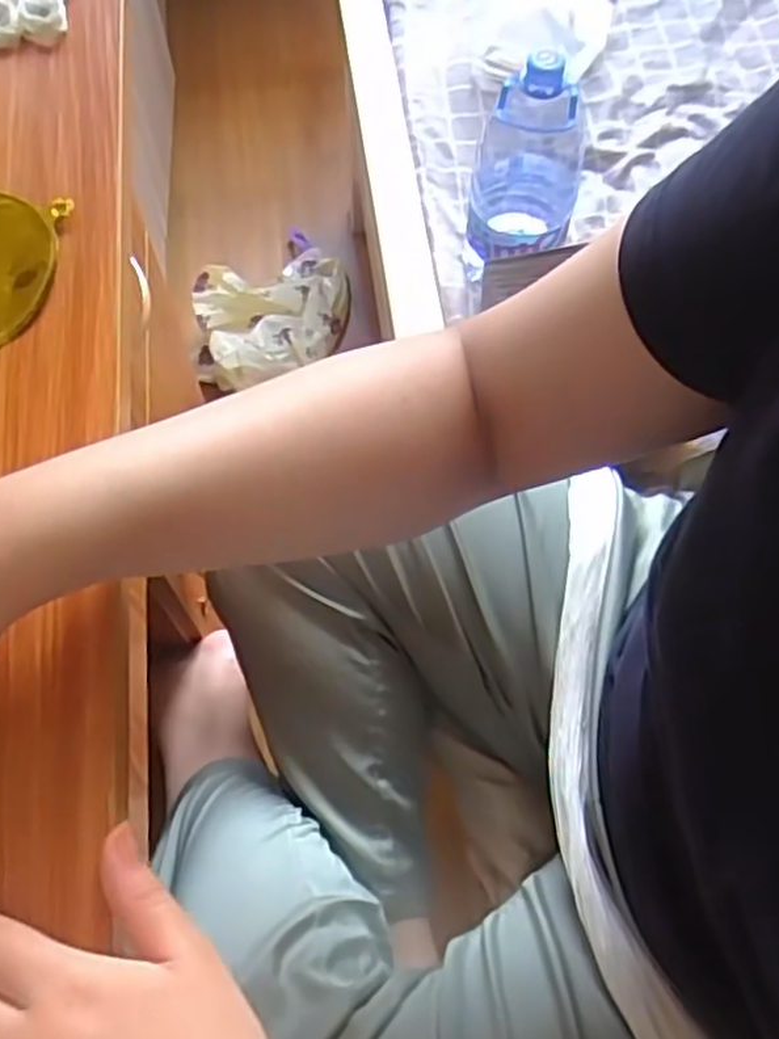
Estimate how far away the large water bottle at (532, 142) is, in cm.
77.0
